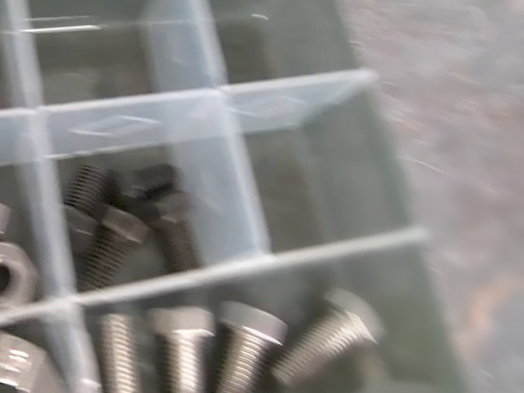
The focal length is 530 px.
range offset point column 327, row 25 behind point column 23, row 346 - 86 mm
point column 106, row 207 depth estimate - 212 mm
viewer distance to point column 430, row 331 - 243 mm
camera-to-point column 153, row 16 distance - 249 mm
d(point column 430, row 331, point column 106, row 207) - 137 mm
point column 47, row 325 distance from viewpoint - 187 mm
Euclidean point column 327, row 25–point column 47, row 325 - 178 mm
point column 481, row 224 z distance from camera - 339 mm
